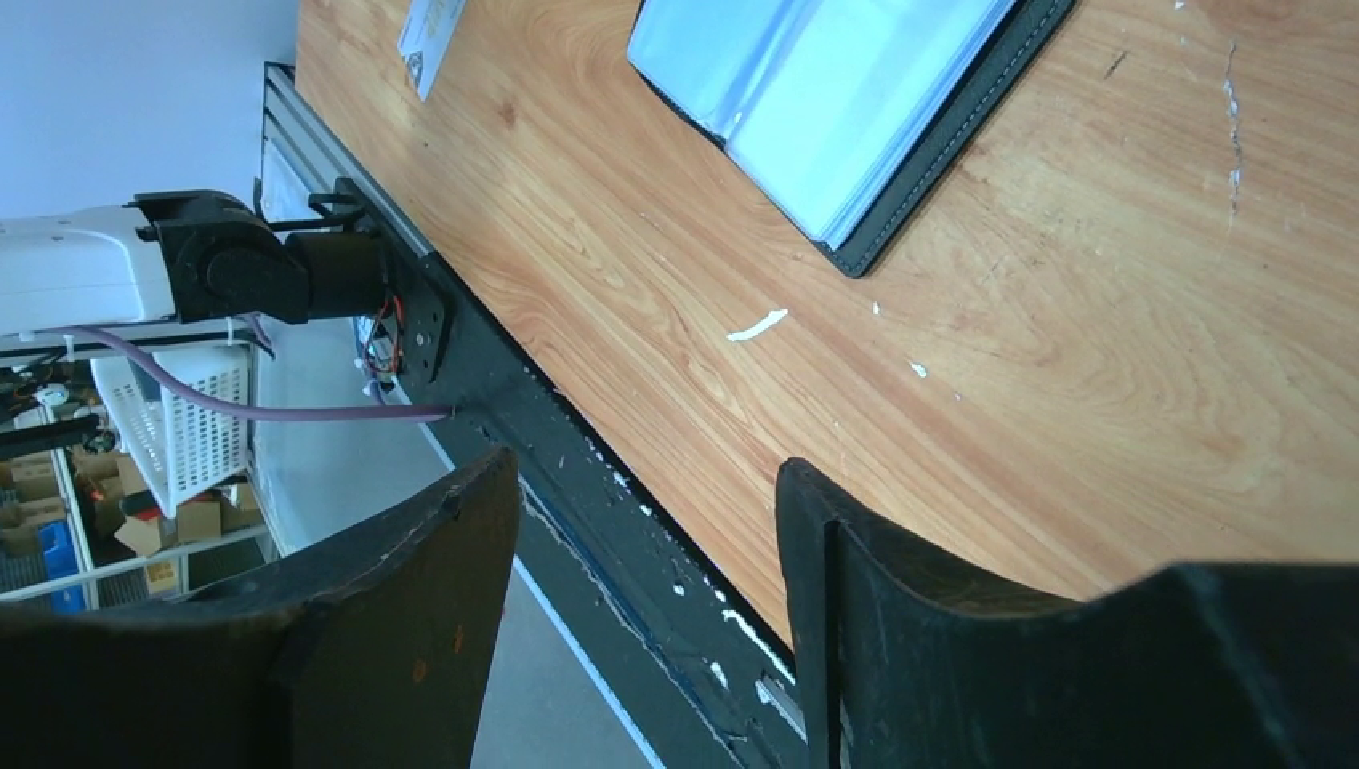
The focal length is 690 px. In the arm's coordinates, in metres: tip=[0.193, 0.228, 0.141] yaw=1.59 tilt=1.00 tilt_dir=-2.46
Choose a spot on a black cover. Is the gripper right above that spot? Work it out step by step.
Black cover: at (1026, 36)
Where the gripper would land: (913, 388)
Offset right in the picture ≈ 0.033 m
Offset up in the picture ≈ 0.106 m
Picture right, in the arm's axes = (cos(yaw), sin(yaw)) = (cos(1.59), sin(1.59)) = (-0.019, 1.000)
Picture up, in the arm's axes = (-sin(yaw), cos(yaw)) = (-1.000, -0.019)
Move = offset right × picture right + offset up × picture up = 0.033 × (-0.019, 1.000) + 0.106 × (-1.000, -0.019) = (-0.107, 0.031) m
New position = tip + move = (0.193, 0.228) + (-0.107, 0.031) = (0.086, 0.259) m
Distance to move = √((-0.107)² + 0.031²) = 0.111 m
Lined up (within 0.02 m)? 0.111 ≥ 0.02, so no
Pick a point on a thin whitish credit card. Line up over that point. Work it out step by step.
Thin whitish credit card: at (422, 64)
Where the gripper would land: (913, 388)
Offset right in the picture ≈ -0.343 m
Offset up in the picture ≈ 0.179 m
Picture right, in the arm's axes = (cos(yaw), sin(yaw)) = (cos(1.59), sin(1.59)) = (-0.019, 1.000)
Picture up, in the arm's axes = (-sin(yaw), cos(yaw)) = (-1.000, -0.019)
Move = offset right × picture right + offset up × picture up = -0.343 × (-0.019, 1.000) + 0.179 × (-1.000, -0.019) = (-0.172, -0.346) m
New position = tip + move = (0.193, 0.228) + (-0.172, -0.346) = (0.021, -0.118) m
Distance to move = √((-0.172)² + (-0.346)²) = 0.386 m
Lined up to begin with (within 0.02 m)? 0.386 ≥ 0.02, so no
